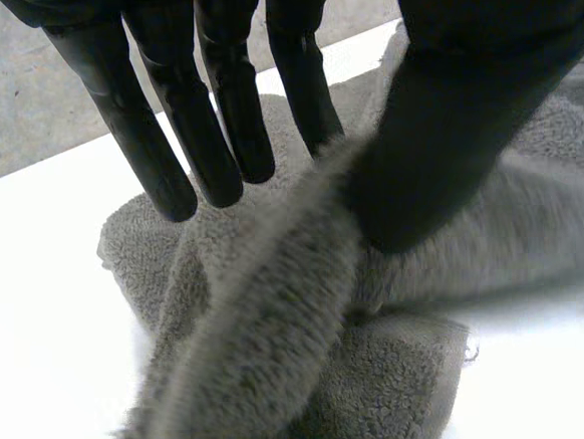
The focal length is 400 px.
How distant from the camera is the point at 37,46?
0.559m

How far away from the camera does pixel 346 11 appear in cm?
79.4

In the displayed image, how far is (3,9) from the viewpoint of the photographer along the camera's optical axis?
20.81 inches

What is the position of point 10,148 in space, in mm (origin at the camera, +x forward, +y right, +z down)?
(583, -423, -107)

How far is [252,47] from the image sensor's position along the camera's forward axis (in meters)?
0.718

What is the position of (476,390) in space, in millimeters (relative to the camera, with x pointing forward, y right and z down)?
(260, 122, 113)

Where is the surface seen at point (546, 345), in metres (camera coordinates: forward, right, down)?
(0.280, 0.182, 0.090)

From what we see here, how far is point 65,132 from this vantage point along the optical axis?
61.2 cm

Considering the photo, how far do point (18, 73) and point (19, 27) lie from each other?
0.062m

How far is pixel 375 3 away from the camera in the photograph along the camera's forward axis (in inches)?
32.38

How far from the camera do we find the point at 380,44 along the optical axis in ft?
2.467

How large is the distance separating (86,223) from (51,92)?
0.279 m

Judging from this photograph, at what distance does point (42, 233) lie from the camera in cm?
43.3

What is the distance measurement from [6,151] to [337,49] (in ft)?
1.950

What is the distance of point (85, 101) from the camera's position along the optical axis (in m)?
0.611

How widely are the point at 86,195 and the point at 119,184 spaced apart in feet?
0.137

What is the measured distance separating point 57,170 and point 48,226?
159mm

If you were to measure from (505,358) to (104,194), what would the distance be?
452 millimetres
